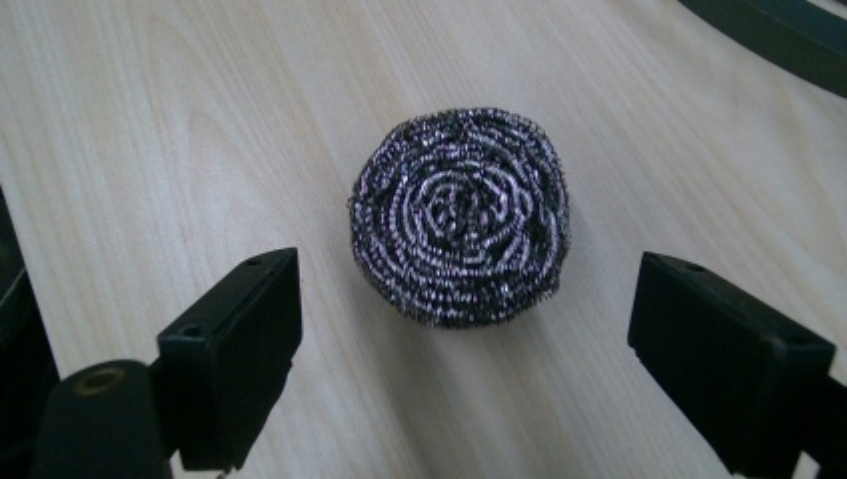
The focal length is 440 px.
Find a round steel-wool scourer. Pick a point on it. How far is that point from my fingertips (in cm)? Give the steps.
Where the fingertips would meet: pixel (457, 264), depth ≈ 11.2 cm
Round steel-wool scourer: pixel (460, 216), depth ≈ 10.6 cm
Ahead = object depth - fingertip depth = 10.6 - 11.2 = -0.6 cm
Right of the fingertips ≈ 0.0 cm
Down from the fingertips ≈ -1.2 cm
Straight-line distance = √(ahead² + right² + down²) = √((-0.6)² + 0.0² + (-1.2)²) = 1.3 cm
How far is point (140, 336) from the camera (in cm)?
13.9
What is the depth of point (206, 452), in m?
0.065
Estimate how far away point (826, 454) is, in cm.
6.0
